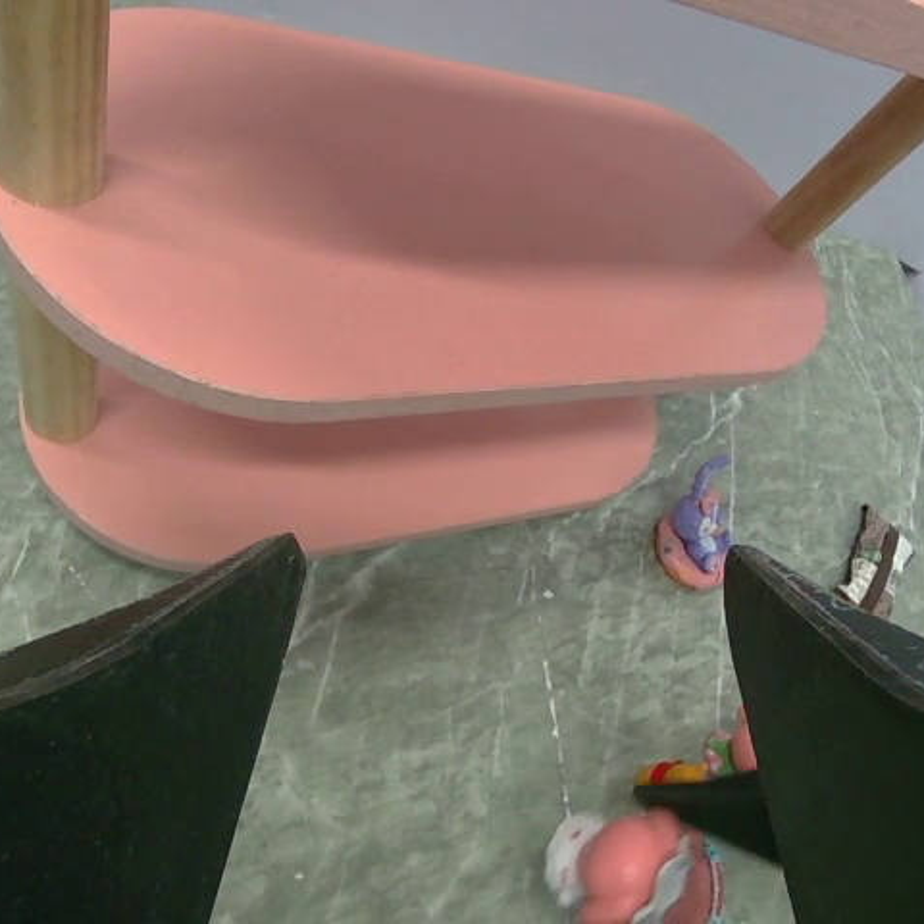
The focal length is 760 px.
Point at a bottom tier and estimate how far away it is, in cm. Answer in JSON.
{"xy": [176, 482], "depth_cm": 37.6}
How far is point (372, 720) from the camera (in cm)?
39.8
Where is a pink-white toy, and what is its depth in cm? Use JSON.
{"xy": [638, 867], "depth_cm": 29.3}
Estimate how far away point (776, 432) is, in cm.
67.0
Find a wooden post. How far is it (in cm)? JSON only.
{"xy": [911, 114], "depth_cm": 35.5}
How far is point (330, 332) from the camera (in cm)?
25.4
